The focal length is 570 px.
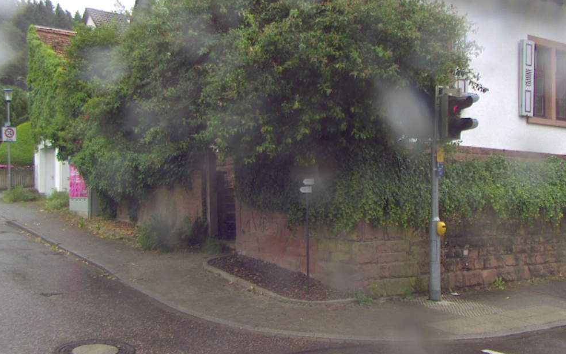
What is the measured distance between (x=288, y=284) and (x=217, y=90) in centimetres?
293

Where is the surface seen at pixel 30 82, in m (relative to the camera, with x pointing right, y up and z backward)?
(-10.73, 3.86, -23.15)

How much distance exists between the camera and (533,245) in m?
11.1

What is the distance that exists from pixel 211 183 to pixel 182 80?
3694 millimetres

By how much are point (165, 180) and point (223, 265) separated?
3.73m

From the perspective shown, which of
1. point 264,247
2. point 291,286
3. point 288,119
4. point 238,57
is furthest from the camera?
point 264,247

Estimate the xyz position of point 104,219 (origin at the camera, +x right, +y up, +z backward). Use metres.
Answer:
(-4.75, -1.08, -14.64)

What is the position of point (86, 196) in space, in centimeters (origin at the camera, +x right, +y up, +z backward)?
(-576, -53, -1608)

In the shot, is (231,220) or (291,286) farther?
(231,220)

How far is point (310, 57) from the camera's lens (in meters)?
7.05

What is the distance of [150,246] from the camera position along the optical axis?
36.5ft

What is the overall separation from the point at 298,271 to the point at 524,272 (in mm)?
4467

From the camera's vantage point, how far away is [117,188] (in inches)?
545

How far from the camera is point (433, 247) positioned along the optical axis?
869cm

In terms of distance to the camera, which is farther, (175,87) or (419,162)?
(419,162)

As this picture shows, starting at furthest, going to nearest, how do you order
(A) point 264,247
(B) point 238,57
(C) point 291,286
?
1. (A) point 264,247
2. (C) point 291,286
3. (B) point 238,57

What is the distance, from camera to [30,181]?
76.7 ft

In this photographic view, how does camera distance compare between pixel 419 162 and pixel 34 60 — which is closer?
pixel 419 162

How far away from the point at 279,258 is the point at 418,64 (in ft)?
12.4

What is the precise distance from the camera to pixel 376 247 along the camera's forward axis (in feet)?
28.4

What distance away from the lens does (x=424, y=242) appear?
30.3 ft

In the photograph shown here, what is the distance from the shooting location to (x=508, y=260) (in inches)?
416

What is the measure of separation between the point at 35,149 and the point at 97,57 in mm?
8928
